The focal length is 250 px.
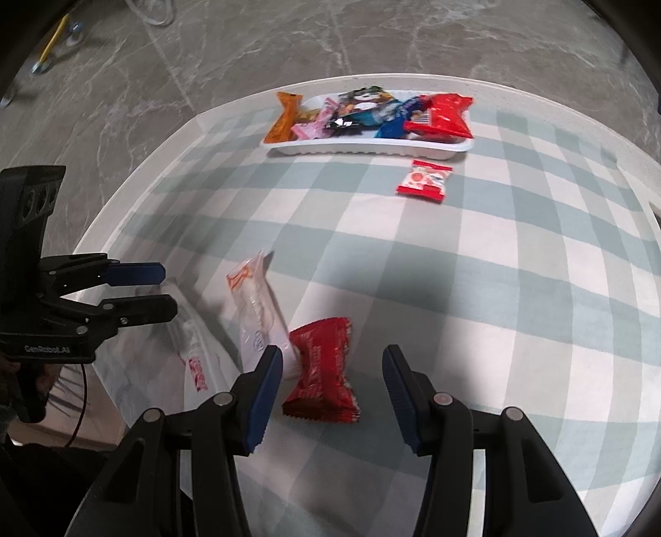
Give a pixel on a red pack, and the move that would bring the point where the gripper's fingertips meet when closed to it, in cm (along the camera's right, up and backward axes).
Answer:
(324, 374), offset (-0.5, -1.3, -0.7)

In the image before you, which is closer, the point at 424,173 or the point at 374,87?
the point at 424,173

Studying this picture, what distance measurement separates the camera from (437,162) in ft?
0.772

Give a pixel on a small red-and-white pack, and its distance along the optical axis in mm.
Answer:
(426, 182), 204 mm

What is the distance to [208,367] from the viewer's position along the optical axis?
0.152m

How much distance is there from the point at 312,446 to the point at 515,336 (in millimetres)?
151

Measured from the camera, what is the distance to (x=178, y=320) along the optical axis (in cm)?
18.4

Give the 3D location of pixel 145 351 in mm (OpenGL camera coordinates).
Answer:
(-196, -69, -207)

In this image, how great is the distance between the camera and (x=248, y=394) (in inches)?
3.08

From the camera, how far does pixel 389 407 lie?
0.139 meters

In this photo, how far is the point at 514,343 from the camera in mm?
134

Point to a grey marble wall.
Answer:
(248, 46)

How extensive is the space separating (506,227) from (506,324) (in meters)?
0.091

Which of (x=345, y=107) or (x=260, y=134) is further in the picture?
(x=260, y=134)

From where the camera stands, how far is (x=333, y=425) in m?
0.141

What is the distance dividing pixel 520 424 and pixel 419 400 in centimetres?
3.7

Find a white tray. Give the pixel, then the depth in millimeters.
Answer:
(364, 150), 262 millimeters

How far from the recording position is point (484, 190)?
0.663 feet

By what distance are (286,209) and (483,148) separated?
0.811 ft

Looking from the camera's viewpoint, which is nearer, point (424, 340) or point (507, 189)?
point (424, 340)

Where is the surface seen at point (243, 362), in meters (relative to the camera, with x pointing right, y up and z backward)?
(-0.066, -0.057, -0.175)
